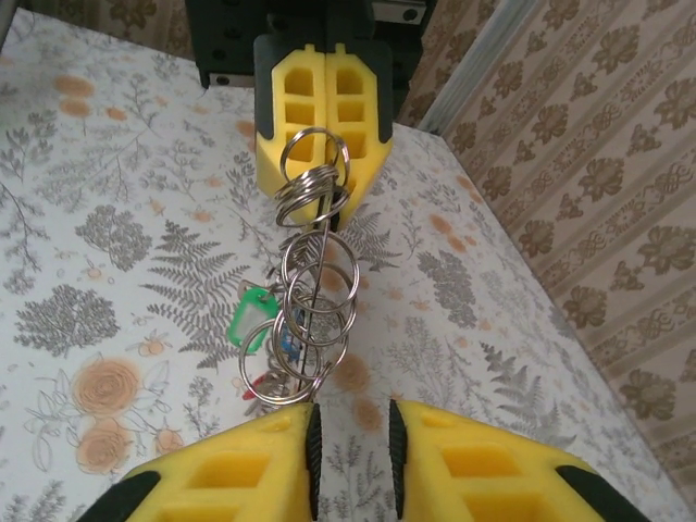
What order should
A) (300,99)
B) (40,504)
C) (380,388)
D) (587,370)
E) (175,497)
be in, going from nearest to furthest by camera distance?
(175,497)
(300,99)
(40,504)
(380,388)
(587,370)

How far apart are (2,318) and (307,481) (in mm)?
315

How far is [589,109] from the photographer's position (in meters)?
0.663

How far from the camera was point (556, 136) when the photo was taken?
708 millimetres

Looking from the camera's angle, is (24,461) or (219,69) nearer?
(219,69)

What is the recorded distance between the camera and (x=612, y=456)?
480mm

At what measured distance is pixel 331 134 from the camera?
15.5cm

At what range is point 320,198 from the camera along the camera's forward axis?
0.156m

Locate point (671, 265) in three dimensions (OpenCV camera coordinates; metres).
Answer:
(0.421, 0.007, 0.552)

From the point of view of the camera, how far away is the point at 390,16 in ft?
0.587

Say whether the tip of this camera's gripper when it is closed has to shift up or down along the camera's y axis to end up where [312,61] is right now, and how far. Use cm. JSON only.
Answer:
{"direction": "up", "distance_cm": 10.9}

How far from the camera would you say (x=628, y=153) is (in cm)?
61.0

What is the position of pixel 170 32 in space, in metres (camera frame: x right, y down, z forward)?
(-0.280, -0.354, 0.651)

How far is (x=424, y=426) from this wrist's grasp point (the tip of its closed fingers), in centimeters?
2.1

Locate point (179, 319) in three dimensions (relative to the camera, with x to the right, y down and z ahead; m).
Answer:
(-0.140, 0.048, 0.346)

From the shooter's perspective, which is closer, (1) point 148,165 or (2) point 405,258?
(1) point 148,165

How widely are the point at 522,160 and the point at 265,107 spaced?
707mm

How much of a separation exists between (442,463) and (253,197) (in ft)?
1.477

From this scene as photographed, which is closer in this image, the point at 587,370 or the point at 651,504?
the point at 651,504

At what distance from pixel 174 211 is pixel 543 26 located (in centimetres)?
71.3

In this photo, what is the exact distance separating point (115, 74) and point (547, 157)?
2.158 ft

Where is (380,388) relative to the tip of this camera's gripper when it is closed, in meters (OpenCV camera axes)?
(0.026, 0.083, 0.299)

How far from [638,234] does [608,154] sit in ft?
0.432

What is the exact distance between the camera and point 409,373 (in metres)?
0.421

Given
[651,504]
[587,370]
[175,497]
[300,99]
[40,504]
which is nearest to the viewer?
[175,497]

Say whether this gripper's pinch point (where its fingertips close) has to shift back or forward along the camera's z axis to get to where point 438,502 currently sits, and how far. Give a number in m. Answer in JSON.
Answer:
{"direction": "back", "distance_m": 0.038}

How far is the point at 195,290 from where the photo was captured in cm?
37.0
